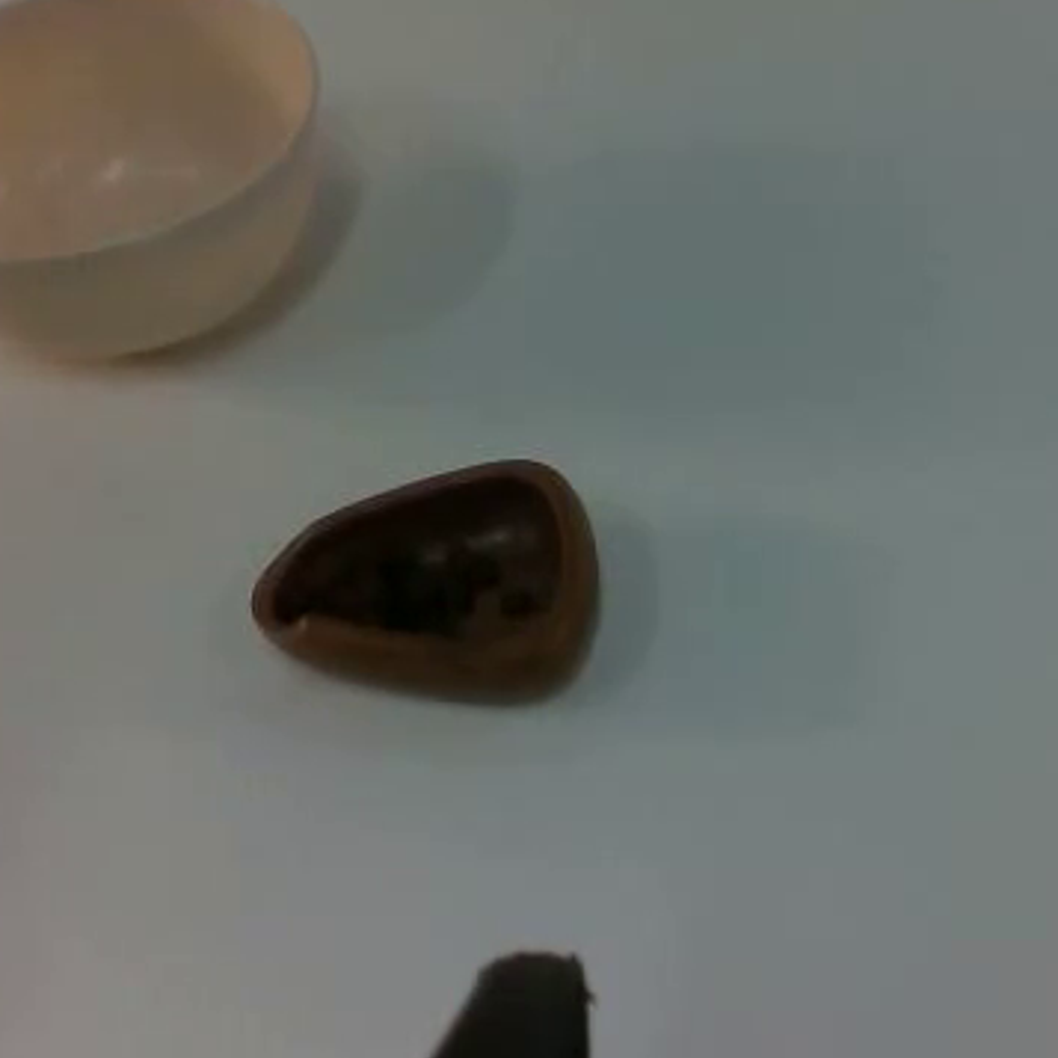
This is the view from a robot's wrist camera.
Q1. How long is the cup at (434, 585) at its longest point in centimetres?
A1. ~9.4 centimeters

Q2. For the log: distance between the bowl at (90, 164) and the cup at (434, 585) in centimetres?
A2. ~23.5 centimeters

